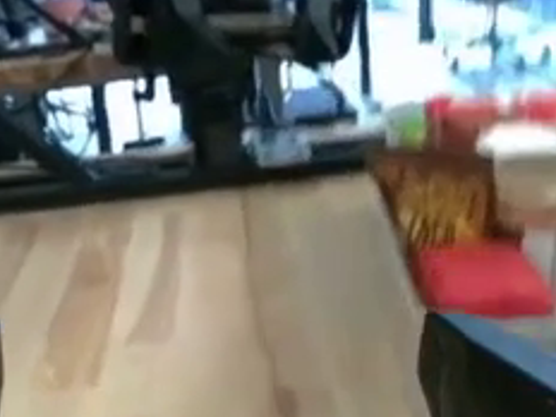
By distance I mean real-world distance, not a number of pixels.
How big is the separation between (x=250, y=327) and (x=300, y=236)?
0.486 ft

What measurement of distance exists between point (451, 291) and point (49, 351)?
0.263m

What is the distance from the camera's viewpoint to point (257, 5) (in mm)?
591

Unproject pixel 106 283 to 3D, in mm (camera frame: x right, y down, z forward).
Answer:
(-128, 56, 572)

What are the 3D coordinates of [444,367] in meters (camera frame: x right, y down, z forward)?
(0.021, 0.020, 0.104)

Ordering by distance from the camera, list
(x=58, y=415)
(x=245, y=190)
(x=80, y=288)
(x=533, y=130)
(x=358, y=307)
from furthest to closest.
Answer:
(x=245, y=190), (x=80, y=288), (x=358, y=307), (x=533, y=130), (x=58, y=415)

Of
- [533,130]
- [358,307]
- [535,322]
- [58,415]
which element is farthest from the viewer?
[358,307]

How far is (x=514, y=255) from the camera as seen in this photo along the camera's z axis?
1.221 ft

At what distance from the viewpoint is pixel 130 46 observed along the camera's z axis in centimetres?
55.3

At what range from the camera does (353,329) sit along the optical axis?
1.600 feet

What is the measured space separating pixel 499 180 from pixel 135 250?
0.329 m

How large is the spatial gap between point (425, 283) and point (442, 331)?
0.258 meters

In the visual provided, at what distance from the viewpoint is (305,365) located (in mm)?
453

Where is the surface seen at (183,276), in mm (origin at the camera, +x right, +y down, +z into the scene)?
(-71, 51, 576)

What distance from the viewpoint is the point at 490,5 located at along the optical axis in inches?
163.83

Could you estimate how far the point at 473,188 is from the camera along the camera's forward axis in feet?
1.322

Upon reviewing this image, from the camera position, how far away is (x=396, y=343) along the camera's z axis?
470 millimetres

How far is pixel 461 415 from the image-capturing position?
100 mm

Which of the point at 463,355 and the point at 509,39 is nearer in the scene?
the point at 463,355

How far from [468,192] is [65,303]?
29.0 cm

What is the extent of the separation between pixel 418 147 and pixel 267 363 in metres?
0.148

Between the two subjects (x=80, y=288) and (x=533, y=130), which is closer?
(x=533, y=130)

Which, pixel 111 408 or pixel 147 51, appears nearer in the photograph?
pixel 111 408
